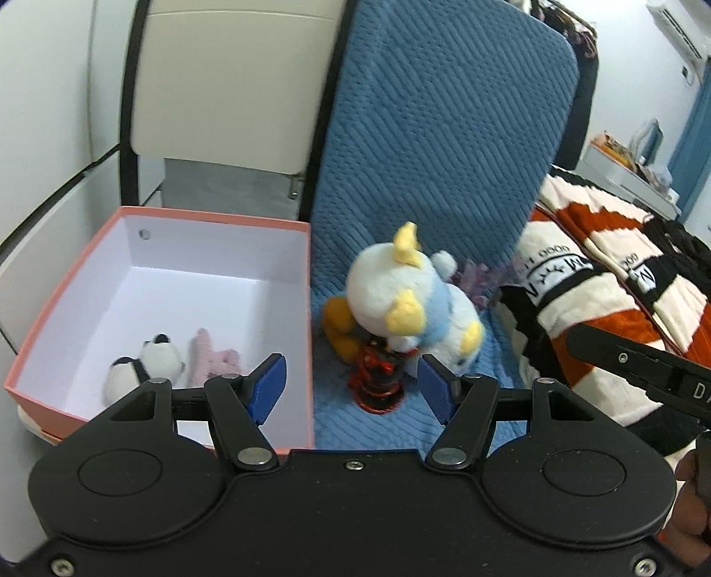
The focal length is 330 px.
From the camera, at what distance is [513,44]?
1.147 ft

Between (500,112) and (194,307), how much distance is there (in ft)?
1.840

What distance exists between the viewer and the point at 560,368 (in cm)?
46.2

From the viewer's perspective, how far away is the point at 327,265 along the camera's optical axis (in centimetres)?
54.1

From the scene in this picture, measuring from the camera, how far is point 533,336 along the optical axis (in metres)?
0.536

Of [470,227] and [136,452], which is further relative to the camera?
[470,227]

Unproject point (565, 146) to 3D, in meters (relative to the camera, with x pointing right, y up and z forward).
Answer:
(1.387, 0.997, 1.714)

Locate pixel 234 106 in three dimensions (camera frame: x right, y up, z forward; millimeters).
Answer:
(-181, 283, 412)

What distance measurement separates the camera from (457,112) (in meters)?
0.416

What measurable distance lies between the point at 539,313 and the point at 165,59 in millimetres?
762

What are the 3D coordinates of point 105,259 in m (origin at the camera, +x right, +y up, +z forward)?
(-0.370, 0.054, 0.385)

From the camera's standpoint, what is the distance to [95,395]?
0.306 metres

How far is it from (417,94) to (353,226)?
0.223 metres

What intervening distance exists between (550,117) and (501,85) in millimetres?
110

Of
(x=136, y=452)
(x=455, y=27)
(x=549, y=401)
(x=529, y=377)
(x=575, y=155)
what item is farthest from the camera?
(x=575, y=155)

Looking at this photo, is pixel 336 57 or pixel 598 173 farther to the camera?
pixel 598 173

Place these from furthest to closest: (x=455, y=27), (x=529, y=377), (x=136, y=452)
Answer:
(x=529, y=377) → (x=455, y=27) → (x=136, y=452)

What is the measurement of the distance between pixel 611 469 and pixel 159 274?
1.984 ft

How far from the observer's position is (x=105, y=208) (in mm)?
531

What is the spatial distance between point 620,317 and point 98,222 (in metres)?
1.011

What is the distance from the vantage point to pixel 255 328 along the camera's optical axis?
0.477 metres

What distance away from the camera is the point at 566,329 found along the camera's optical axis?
0.469 metres

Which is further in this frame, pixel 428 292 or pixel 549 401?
pixel 428 292
